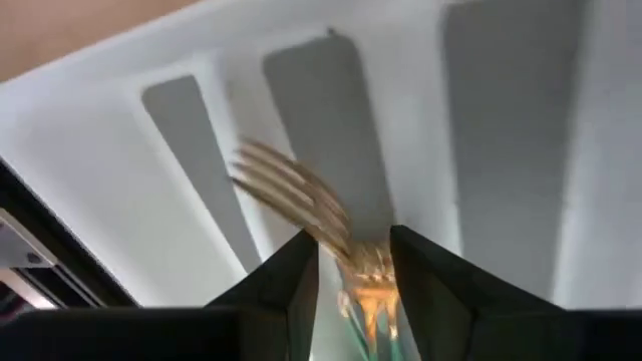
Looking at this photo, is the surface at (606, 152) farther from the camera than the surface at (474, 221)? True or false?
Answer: False.
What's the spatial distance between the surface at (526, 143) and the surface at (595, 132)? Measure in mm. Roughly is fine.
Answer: About 18 mm.
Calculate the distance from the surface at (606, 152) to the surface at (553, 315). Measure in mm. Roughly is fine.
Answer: About 89 mm.
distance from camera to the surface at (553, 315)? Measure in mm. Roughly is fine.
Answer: About 42 mm.
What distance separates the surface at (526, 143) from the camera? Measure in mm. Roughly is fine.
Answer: About 107 mm.
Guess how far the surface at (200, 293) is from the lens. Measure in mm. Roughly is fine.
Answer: About 174 mm.
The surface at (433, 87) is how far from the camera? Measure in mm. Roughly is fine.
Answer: About 103 mm.
